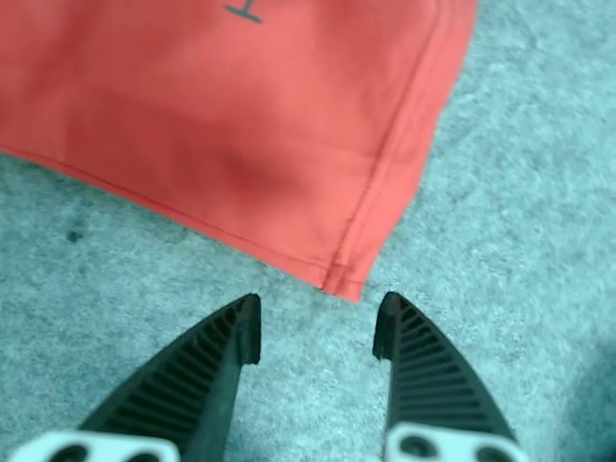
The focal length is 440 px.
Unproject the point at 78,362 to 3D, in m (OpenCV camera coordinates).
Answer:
(-0.102, 0.062, 0.199)

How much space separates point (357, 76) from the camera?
0.19 meters

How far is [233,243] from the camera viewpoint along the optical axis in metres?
0.19

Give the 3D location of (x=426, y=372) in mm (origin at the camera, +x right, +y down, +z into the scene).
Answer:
(26, 31, 93)

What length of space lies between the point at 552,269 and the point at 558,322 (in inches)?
1.02

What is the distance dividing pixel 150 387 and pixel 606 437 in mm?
228

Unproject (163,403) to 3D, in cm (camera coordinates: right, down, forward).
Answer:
(-2.7, 3.5, 8.5)

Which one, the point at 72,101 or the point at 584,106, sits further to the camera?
the point at 584,106

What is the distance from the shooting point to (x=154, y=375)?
0.301 feet

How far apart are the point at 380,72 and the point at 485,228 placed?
0.09 meters

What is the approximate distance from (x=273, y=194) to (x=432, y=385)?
117 millimetres

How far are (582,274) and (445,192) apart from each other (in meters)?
0.08

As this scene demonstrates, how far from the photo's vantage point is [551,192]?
8.19 inches

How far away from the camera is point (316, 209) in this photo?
0.19m

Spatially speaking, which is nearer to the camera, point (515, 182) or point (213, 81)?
point (213, 81)

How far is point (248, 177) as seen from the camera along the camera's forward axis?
0.617ft

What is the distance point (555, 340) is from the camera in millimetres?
209

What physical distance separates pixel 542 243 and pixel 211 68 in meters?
0.17

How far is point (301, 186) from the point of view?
189 millimetres

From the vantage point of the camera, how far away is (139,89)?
0.18m
